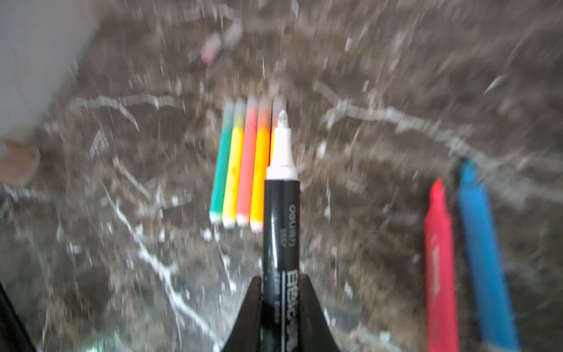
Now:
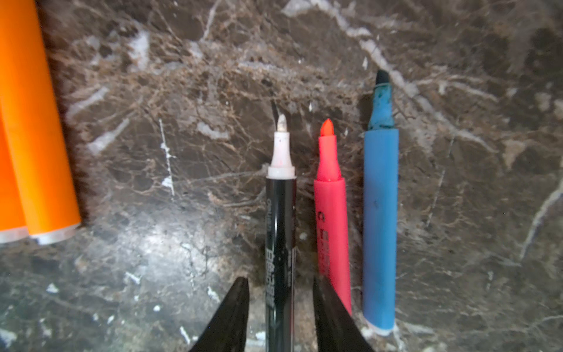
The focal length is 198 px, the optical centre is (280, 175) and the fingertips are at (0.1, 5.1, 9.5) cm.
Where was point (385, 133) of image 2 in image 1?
[475, 190]
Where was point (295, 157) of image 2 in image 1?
[406, 203]
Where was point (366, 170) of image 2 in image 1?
[463, 215]
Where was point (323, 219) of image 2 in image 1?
[432, 242]
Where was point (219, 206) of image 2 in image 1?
[356, 229]
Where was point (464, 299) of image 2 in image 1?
out of view
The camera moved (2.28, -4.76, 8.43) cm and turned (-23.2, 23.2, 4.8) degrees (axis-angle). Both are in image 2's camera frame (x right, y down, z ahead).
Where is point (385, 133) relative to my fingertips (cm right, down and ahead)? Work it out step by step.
In image 1: (475, 190)
Lens distortion: small, but non-square pixels can throw off triangulation
Depth: about 8.9 cm
Right of the camera = (x - centre x) * depth / focal length = (385 - 280) * 8.9 / 198 = 4.7 cm
Down from the camera = (y - centre y) * depth / focal length = (133 - 175) * 8.9 / 198 = -1.9 cm
From the fingertips = (right, down, depth) - fingertips = (4.7, -1.9, 8.9) - (0.1, 5.1, 9.5) = (4.6, -7.0, -0.6) cm
Between the fingers? no
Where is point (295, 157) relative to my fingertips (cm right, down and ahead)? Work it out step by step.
In image 1: (406, 203)
Lens distortion: small, but non-square pixels can throw off triangulation
Depth: about 10.1 cm
Right of the camera = (x - centre x) * depth / focal length = (295 - 280) * 10.1 / 198 = 0.8 cm
Down from the camera = (y - centre y) * depth / focal length = (157 - 175) * 10.1 / 198 = -0.9 cm
From the fingertips = (right, down, depth) - fingertips = (0.8, -0.9, 10.1) - (0.1, 5.1, 9.5) = (0.7, -6.0, 0.6) cm
Between the fingers? no
